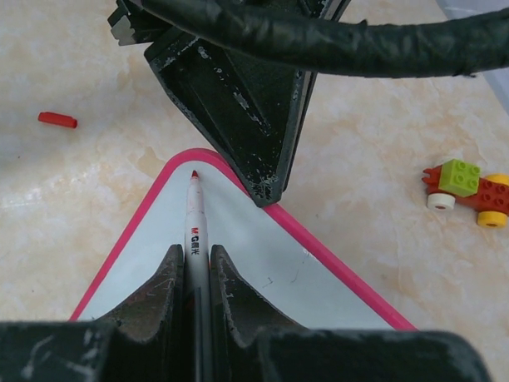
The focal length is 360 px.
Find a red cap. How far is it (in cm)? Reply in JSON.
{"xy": [57, 120], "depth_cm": 41.2}
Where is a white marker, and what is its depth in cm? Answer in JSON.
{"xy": [193, 220], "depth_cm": 15.3}
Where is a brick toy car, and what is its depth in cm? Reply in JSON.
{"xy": [472, 184], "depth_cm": 39.3}
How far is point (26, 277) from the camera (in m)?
0.38
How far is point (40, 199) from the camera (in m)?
0.40
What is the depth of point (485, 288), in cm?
41.5
